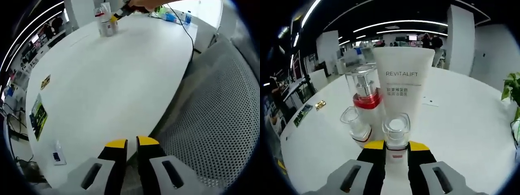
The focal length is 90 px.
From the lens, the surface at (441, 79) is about 496 millimeters away.
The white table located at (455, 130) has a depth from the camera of 197 millimeters.
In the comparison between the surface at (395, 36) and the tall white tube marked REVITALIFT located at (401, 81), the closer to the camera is the tall white tube marked REVITALIFT located at (401, 81).
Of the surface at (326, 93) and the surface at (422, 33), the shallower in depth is the surface at (326, 93).
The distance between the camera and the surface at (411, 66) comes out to 77 millimeters.
